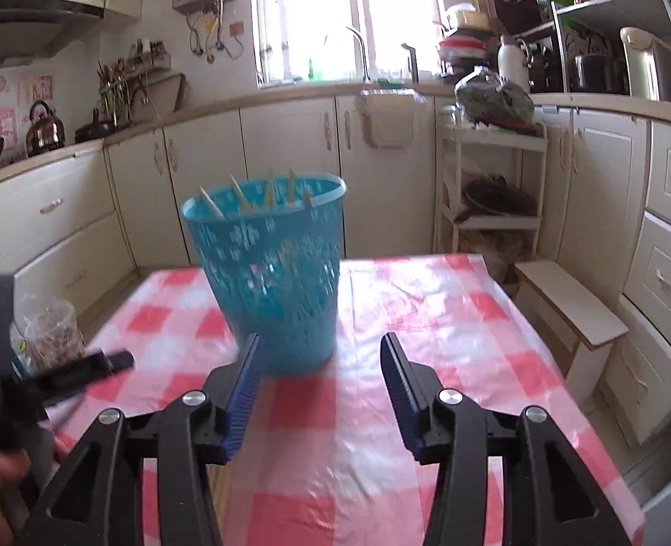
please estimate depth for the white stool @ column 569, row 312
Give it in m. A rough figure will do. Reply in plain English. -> The distance from the camera to the white stool @ column 569, row 312 is 0.53 m.
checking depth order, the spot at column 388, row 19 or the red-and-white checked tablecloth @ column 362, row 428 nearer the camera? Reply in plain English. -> Between the red-and-white checked tablecloth @ column 362, row 428 and the spot at column 388, row 19, the nearer to the camera turns out to be the red-and-white checked tablecloth @ column 362, row 428.
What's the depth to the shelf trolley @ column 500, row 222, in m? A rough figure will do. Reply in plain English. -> Seen from the camera, the shelf trolley @ column 500, row 222 lies at a depth of 0.86 m.
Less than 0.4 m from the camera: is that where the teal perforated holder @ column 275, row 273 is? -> Yep.
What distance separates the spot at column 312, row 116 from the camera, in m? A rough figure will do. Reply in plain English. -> The spot at column 312, row 116 appears at a camera distance of 0.98 m.
